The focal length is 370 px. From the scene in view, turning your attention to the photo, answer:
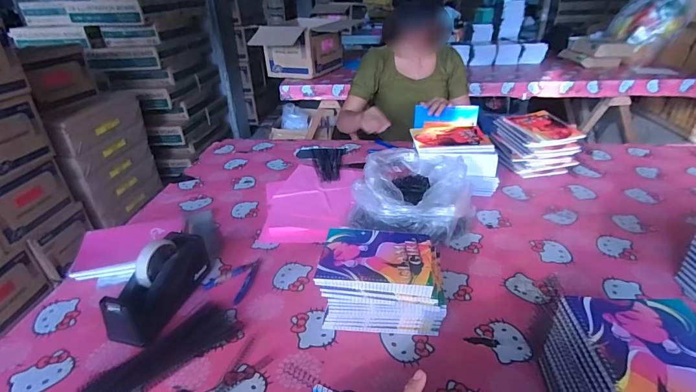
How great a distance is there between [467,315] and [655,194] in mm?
757

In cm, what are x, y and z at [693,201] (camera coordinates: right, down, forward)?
(91.7, 1.5, 97.6)

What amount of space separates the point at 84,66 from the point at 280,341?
2.52 m

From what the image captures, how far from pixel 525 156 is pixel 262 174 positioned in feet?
2.68

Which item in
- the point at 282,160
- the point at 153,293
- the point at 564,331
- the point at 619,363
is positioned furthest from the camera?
the point at 282,160

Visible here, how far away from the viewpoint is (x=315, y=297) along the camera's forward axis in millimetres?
705

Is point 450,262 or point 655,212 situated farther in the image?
point 655,212

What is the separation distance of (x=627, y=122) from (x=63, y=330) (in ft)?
9.63

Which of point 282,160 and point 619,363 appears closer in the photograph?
point 619,363

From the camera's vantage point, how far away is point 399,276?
2.026 feet

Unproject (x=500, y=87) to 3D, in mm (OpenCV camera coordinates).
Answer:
(908, -642, 2189)

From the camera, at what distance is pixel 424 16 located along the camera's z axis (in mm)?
1320

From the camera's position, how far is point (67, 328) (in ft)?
2.21

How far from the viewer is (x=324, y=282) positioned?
0.63m

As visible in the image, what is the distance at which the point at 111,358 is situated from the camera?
610 millimetres

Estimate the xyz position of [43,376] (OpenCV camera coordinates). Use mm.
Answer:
(-482, 284, 582)

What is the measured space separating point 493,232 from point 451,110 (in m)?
0.50

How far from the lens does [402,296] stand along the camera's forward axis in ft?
2.02

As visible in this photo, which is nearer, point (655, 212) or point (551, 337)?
point (551, 337)

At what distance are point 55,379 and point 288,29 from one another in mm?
2166

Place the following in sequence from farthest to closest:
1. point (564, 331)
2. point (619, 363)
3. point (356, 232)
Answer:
1. point (356, 232)
2. point (564, 331)
3. point (619, 363)

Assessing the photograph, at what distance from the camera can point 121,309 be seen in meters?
0.60

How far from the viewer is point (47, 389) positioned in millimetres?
567
